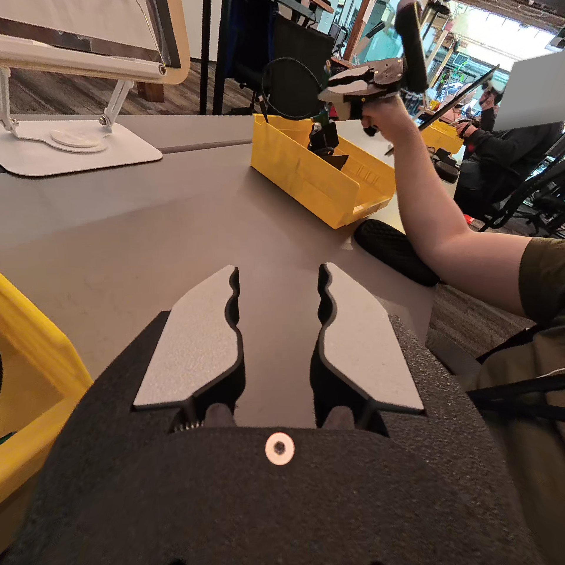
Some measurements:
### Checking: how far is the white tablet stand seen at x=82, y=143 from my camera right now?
38.9 centimetres

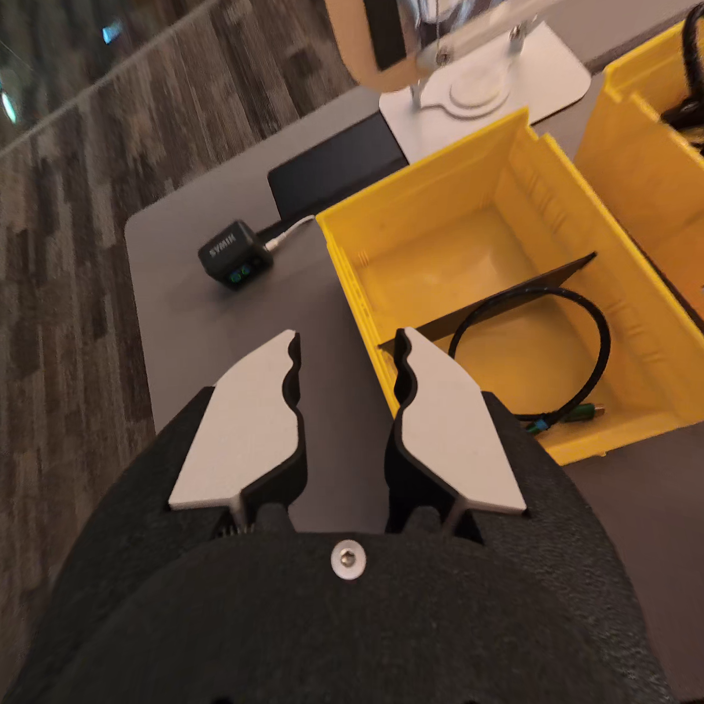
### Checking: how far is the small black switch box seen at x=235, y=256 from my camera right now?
36.6 centimetres

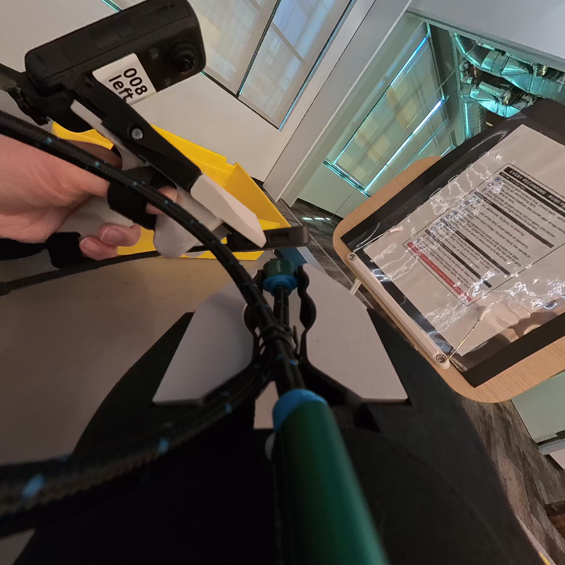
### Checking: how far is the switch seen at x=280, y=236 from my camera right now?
17.3 centimetres

